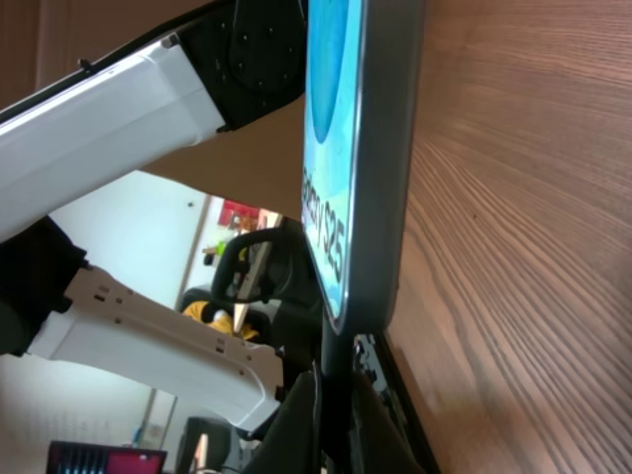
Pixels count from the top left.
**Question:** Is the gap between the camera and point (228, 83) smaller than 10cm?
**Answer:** no

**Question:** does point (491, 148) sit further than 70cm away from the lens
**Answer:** no

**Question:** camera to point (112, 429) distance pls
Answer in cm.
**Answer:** 308.4cm, roughly.

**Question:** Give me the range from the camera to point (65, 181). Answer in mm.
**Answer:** I'd say 261mm.

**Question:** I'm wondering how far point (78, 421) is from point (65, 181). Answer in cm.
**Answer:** Around 342.9cm, point to point.

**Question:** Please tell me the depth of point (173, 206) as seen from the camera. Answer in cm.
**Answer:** Looks like 255.2cm.

